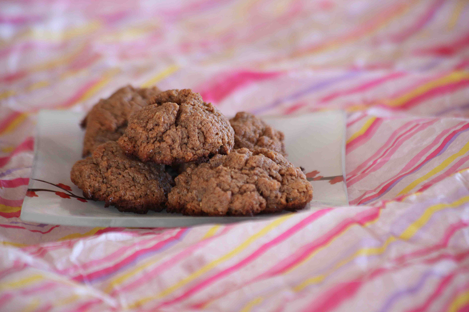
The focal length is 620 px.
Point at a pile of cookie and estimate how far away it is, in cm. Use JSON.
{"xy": [185, 158], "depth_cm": 27.0}
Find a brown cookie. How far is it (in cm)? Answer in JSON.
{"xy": [239, 185], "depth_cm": 26.4}
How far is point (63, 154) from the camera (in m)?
0.319
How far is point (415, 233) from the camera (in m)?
0.253
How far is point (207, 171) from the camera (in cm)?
26.9
